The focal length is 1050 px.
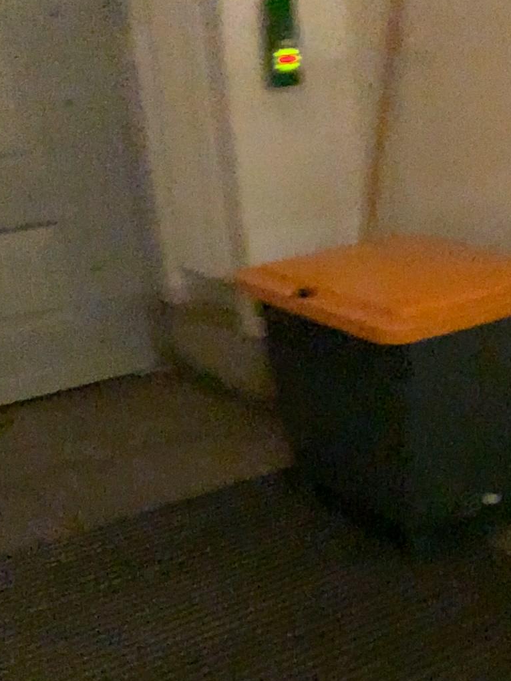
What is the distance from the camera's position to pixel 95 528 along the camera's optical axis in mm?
3026

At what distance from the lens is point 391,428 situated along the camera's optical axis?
8.55 ft

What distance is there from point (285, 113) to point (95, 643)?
1.93 meters

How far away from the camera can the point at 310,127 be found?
363cm

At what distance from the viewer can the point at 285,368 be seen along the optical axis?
316cm

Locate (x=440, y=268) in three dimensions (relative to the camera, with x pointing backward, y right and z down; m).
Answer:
(-2.69, 0.47, -0.18)

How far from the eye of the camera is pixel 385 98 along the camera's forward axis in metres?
3.70

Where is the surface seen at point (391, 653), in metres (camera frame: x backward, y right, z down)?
(-2.29, 0.30, 0.70)

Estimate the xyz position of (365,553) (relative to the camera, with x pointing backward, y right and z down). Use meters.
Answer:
(-2.73, 0.29, 0.56)

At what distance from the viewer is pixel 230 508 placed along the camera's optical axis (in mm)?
3078

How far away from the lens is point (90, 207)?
4134 mm

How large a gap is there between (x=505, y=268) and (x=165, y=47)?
6.33 ft

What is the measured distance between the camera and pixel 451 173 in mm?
3436

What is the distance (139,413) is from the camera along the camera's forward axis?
3916 mm
